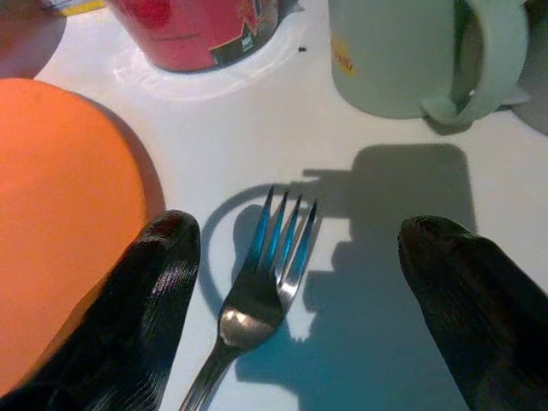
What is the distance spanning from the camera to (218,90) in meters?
0.221

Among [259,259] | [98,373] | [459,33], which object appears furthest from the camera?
[259,259]

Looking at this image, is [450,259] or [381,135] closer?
[450,259]

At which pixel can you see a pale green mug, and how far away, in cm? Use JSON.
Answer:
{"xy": [402, 56], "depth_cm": 13.7}

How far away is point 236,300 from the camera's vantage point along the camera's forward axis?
0.143 m

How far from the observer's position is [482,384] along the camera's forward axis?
66 mm

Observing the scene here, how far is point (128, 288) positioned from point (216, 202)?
4.27 inches

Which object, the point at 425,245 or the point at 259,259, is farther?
the point at 259,259

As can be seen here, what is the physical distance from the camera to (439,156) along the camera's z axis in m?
0.165

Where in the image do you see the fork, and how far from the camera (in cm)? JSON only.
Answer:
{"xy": [258, 295], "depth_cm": 14.3}

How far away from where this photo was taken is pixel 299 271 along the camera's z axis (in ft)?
0.478

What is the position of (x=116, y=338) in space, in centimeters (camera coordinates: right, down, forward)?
(-2.6, 2.3, 5.9)

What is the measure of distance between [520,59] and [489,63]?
1.3cm

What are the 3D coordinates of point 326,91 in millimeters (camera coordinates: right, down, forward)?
(32, -65, 202)

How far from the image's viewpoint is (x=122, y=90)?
0.783 feet

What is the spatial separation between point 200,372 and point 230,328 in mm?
19

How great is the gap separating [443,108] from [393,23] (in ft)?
0.155

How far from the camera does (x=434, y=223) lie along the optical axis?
0.294 feet

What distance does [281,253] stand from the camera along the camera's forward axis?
15.3 cm
